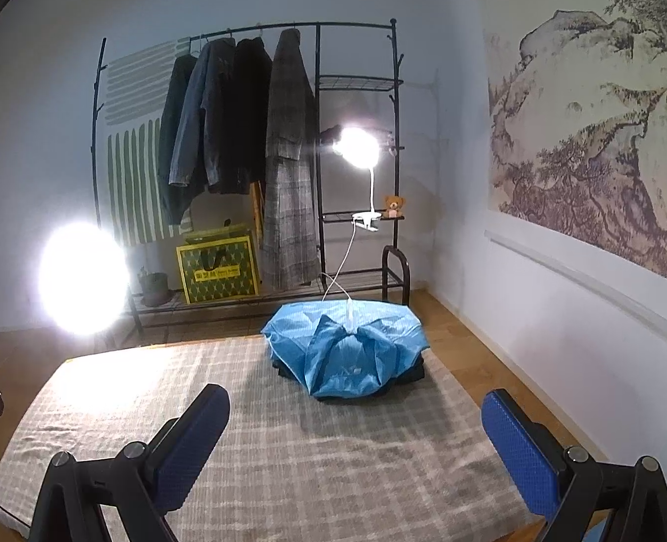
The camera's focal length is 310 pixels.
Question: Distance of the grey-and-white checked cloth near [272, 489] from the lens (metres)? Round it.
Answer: approximately 0.38 m

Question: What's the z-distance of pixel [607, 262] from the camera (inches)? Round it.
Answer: approximately 24 in

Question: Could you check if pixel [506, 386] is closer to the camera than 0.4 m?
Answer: no

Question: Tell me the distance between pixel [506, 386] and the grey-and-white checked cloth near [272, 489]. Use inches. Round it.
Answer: approximately 38 in

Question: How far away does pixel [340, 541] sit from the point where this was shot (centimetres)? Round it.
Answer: approximately 30 cm

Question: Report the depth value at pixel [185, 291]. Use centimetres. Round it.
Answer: approximately 121 cm

